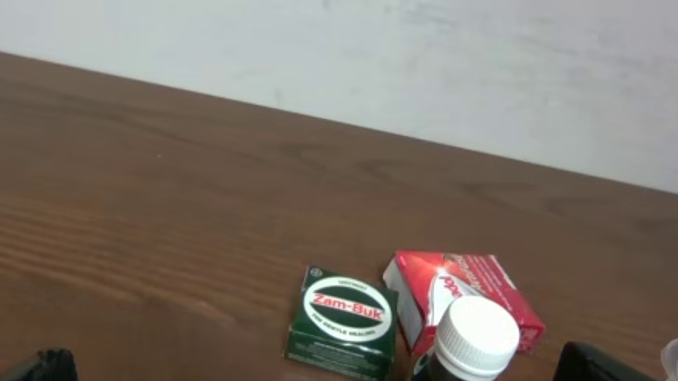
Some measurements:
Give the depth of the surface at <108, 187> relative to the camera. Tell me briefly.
Around 40.4 centimeters.
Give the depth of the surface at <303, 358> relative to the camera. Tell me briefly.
Around 29.6 centimeters.
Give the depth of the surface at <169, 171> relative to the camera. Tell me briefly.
Around 44.2 centimeters.
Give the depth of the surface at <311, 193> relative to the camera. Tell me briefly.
Around 46.4 centimeters.
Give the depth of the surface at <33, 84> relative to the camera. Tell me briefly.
Around 53.0 centimeters.
